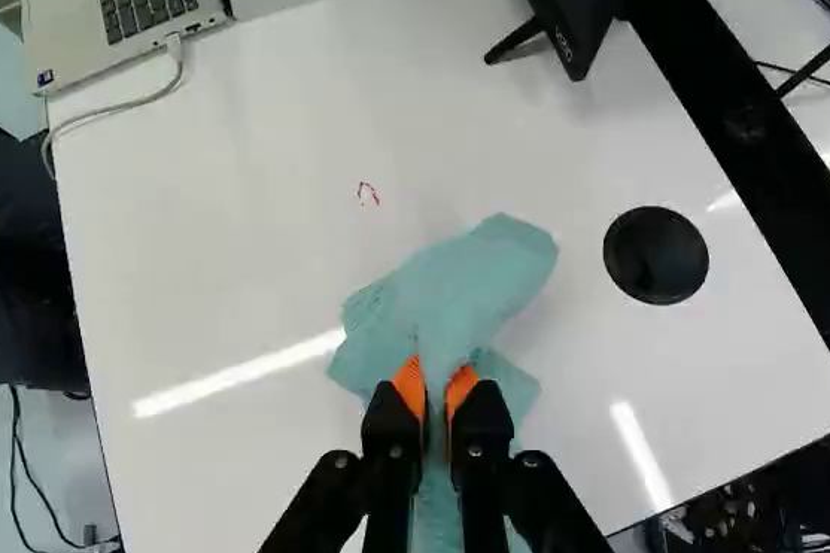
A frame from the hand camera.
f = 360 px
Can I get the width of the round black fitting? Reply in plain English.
Around 9.1 centimeters, I'd say.
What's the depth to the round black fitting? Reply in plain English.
That's 30.8 centimeters.
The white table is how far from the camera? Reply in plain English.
The white table sits about 31.7 centimeters away.
